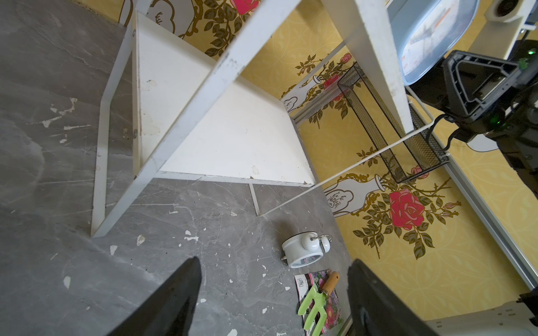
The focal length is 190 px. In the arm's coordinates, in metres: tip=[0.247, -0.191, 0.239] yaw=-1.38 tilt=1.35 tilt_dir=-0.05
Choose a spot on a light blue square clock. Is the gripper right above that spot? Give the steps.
Light blue square clock: pixel (430, 23)
Spot straight below the gripper: (122, 318)
Gap right in the image ≈ 0.069 m
Gap up in the image ≈ 0.193 m
Image right, in the arm's axes = (cos(yaw), sin(yaw)) = (cos(-1.38), sin(-1.38)) = (0.190, -0.982)
Image up, in the arm's axes = (-sin(yaw), cos(yaw)) = (0.982, 0.190)
Move = gap right · image right + gap up · image up = 0.069 · (0.190, -0.982) + 0.193 · (0.982, 0.190) = (0.203, -0.031) m
Target = tip + move = (0.247, -0.191) + (0.203, -0.031) = (0.450, -0.222) m
Distance to move = √(0.203² + (-0.031)²) = 0.205 m
Lined up (within 0.02 m)? 0.205 ≥ 0.02, so no
